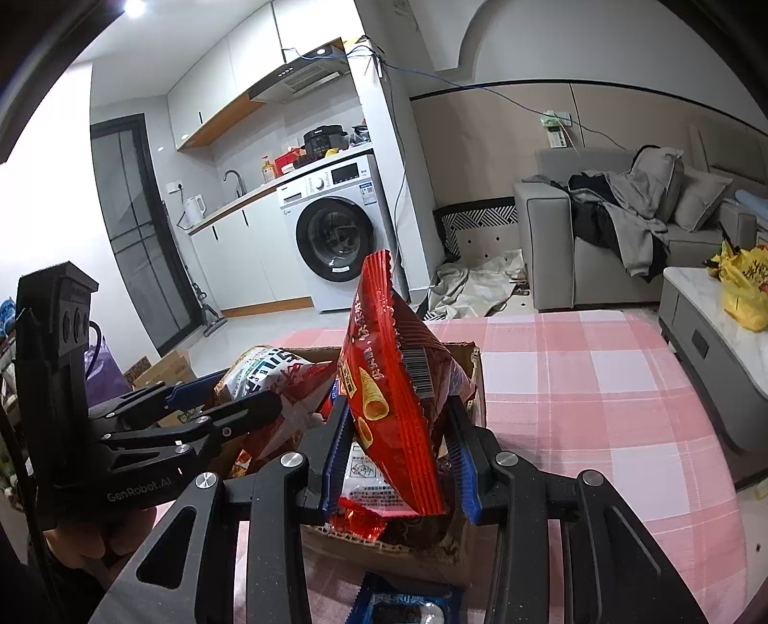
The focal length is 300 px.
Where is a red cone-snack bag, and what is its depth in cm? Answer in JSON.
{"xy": [398, 376], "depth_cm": 9.2}
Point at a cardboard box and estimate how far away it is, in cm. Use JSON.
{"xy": [446, 562], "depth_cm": 10.5}
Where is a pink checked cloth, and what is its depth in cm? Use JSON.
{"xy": [582, 390], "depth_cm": 30.4}
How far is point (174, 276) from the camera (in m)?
2.400
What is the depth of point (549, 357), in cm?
37.2
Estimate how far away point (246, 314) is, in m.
2.926
